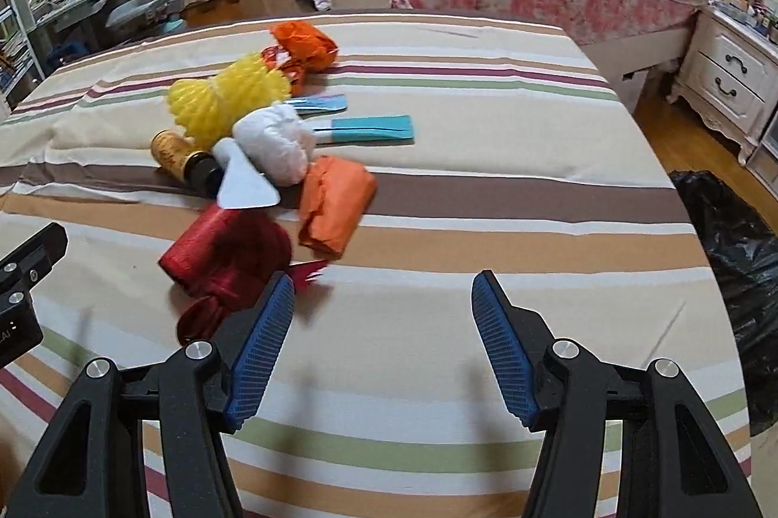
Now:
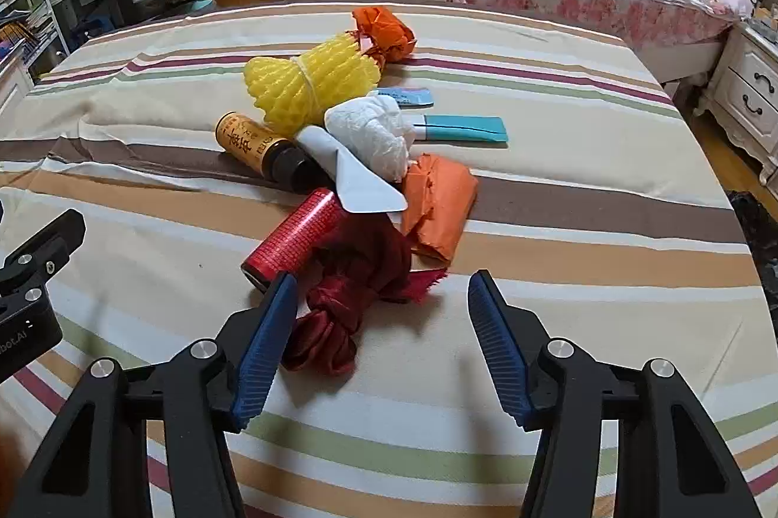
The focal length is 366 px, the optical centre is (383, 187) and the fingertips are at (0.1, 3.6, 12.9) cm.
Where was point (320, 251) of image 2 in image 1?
[217, 246]
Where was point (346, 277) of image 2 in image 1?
[237, 268]
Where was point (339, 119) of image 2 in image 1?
[242, 129]
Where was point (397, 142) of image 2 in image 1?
[291, 146]
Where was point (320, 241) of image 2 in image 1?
[218, 238]
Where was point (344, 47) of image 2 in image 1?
[250, 64]
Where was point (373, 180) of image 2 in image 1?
[254, 180]
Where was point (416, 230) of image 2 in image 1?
[308, 225]
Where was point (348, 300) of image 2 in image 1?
[238, 288]
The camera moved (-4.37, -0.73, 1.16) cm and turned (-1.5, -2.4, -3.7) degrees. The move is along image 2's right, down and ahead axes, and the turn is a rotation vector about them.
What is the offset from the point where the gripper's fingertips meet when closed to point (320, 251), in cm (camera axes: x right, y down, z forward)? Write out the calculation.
Same point in image 1: (217, 246)
Lens distortion: too large to triangulate
Depth by eye ≈ 14.2 cm
Right of the camera = (x − centre x) × depth ÷ focal length = (320 − 383) × 14.2 ÷ 366 = -2.4 cm
Down from the camera = (y − centre y) × depth ÷ focal length = (251 − 187) × 14.2 ÷ 366 = 2.5 cm
From the fingertips = (right, down, depth) − fingertips = (-2.4, 2.5, 14.2) − (0.1, 3.6, 12.9) = (-2.5, -1.1, 1.3) cm
Between the fingers? no
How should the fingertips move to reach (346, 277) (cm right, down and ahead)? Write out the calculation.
Same point in image 1: (237, 268)
Lens distortion: too large to triangulate
Depth by eye ≈ 13.4 cm
Right of the camera = (x − centre x) × depth ÷ focal length = (346 − 383) × 13.4 ÷ 366 = -1.4 cm
Down from the camera = (y − centre y) × depth ÷ focal length = (277 − 187) × 13.4 ÷ 366 = 3.3 cm
From the fingertips = (right, down, depth) − fingertips = (-1.4, 3.3, 13.4) − (0.1, 3.6, 12.9) = (-1.5, -0.3, 0.5) cm
Between the fingers? maybe
